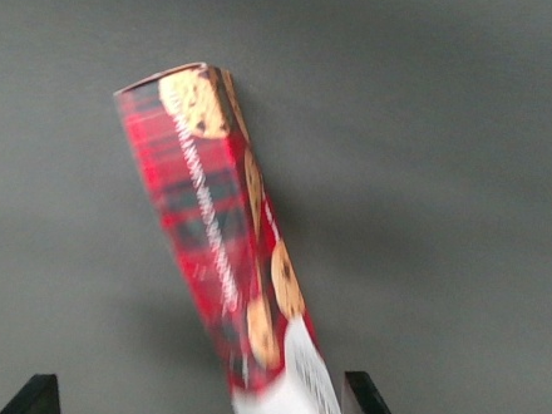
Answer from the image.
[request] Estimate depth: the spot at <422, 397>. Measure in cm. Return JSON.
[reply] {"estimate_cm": 35}
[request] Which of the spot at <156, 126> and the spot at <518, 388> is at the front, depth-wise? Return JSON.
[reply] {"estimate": "spot at <156, 126>"}
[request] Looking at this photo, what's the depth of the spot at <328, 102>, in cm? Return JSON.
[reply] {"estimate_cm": 31}
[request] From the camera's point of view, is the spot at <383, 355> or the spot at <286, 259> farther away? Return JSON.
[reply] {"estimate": "spot at <383, 355>"}
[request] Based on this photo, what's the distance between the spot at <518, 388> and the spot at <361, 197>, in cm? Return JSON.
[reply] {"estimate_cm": 18}
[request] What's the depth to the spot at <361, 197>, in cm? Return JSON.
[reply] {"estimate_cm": 32}
